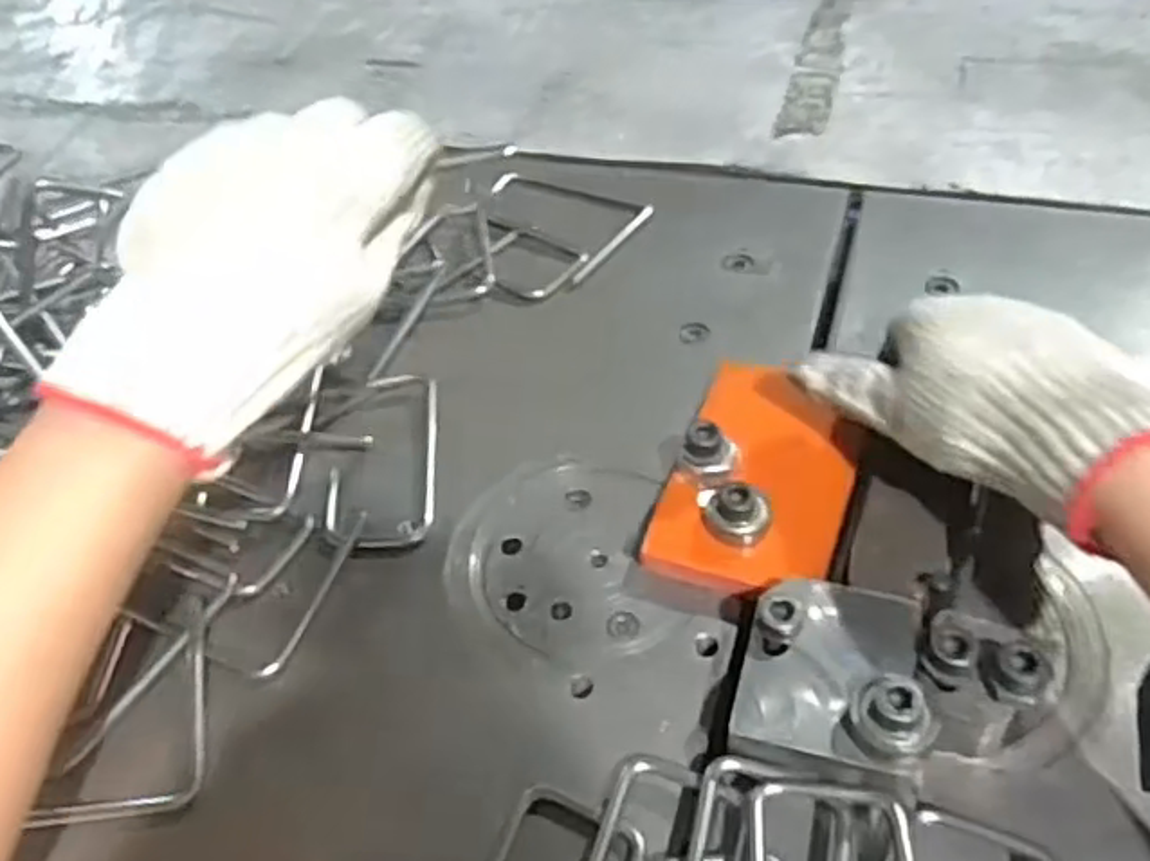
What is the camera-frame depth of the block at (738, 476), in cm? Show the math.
Opposite edges: (782, 368), (717, 587)
Actual span across the line of sight ≈ 10.2 cm
Span in pixels = √((782 − 717)² + (587 − 368)²) = 228 px
Focal length ≈ 1000 px
Distance = focal length × actual span / span in pixels = 1000 × 10.2 / 228 = 44.7 cm
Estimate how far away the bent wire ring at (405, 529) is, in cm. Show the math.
Opposite edges: (384, 376), (377, 552)
Actual span across the line of sight ≈ 8.4 cm
Span in pixels = √((384 − 377)² + (552 − 376)²) = 176 px
Distance = focal length × actual span / span in pixels = 1000 × 8.4 / 176 = 47.7 cm
